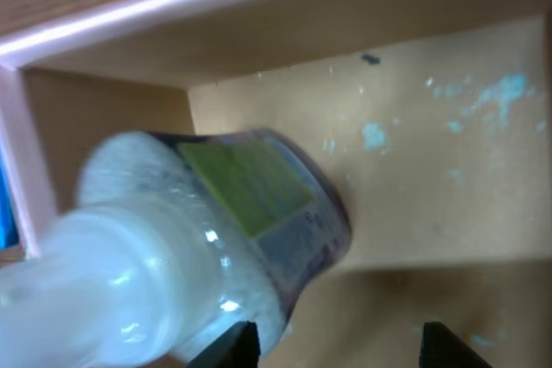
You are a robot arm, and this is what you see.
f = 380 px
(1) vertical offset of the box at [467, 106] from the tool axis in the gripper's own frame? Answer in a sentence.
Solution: Move the gripper 4 cm up.
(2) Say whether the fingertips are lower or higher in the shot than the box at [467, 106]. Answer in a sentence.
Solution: In the shot, the fingertips appear lower than the box at [467, 106].
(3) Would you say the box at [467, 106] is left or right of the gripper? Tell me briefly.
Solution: The box? right.
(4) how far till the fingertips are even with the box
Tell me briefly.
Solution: Something like 11 cm.
